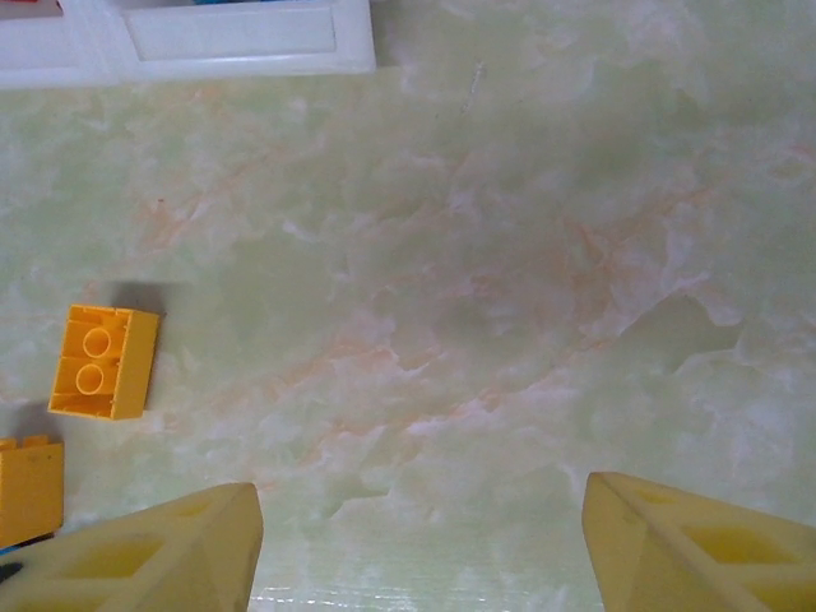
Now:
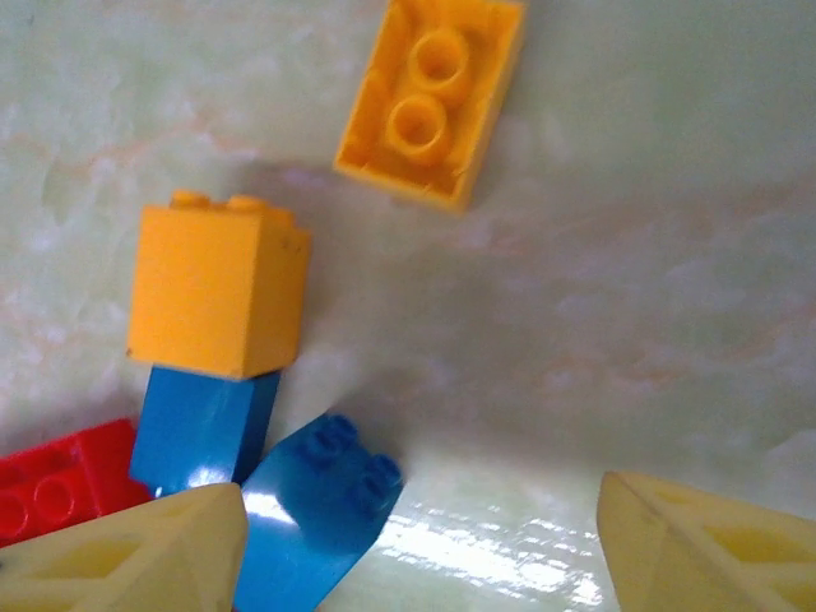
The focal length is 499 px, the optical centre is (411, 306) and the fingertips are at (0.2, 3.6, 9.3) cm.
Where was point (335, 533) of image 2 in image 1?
out of view
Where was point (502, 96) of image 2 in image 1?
[148, 346]
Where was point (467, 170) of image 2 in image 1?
[115, 399]
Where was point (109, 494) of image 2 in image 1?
out of view
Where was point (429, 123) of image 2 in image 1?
[98, 375]
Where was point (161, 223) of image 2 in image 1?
out of view
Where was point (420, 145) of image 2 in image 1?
[98, 387]
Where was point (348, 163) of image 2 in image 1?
[56, 409]
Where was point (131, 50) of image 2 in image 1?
out of view
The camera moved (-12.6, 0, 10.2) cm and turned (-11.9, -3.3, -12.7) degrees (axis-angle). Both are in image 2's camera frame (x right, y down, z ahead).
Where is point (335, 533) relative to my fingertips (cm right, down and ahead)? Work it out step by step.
Same point in image 1: out of view, so can't triangulate
Depth ≈ 11.8 cm
Right of the camera = (x - centre x) · depth / focal length = (335 - 411) · 11.8 / 499 = -1.8 cm
Down from the camera = (y - centre y) · depth / focal length = (533 - 306) · 11.8 / 499 = 5.4 cm
Offset = (right, down, depth) - fingertips = (-1.8, 5.4, 11.8) - (0.2, 3.6, 9.3) = (-2.0, 1.8, 2.5) cm
Between the fingers? no
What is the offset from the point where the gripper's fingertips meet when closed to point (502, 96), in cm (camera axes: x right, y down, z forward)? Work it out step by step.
Same point in image 1: (148, 346)
Lens distortion: small
Without the rotation = (148, 346) rotated by (11.9, 3.3, 12.7) degrees = (189, 188)
Parallax in x = 189 - 502 = -313 px
Pixels from centre = 189 - 411 = -222 px
Depth = (focal length · move right - pixels from centre · move ahead) / parallax = (499 · (-12.6) - (-222) · 10.2) / (-313) = (-6287.4 - (-2264.4)) / (-313) = -4023 / (-313) = 12.9 cm
Right of the camera = (x - centre x) · depth / focal length = (502 - 411) · 12.9 / 499 = 2.4 cm
Down from the camera = (y - centre y) · depth / focal length = (96 - 306) · 12.9 / 499 = -5.4 cm
Offset = (right, down, depth) - fingertips = (2.4, -5.4, 12.9) - (0.2, 3.6, 9.3) = (2.2, -9.0, 3.6) cm
Between the fingers? no
